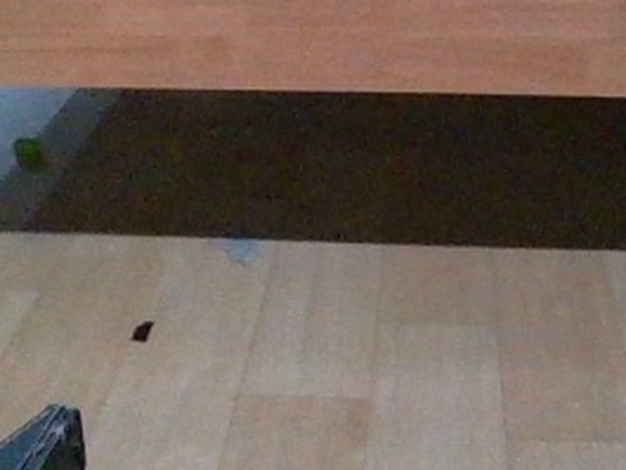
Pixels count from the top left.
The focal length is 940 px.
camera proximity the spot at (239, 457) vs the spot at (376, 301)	The spot at (239, 457)
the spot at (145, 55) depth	918 millimetres
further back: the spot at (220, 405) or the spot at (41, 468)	The spot at (220, 405)
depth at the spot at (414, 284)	1066 millimetres
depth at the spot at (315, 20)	879 millimetres
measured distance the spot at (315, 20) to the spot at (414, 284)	338 millimetres
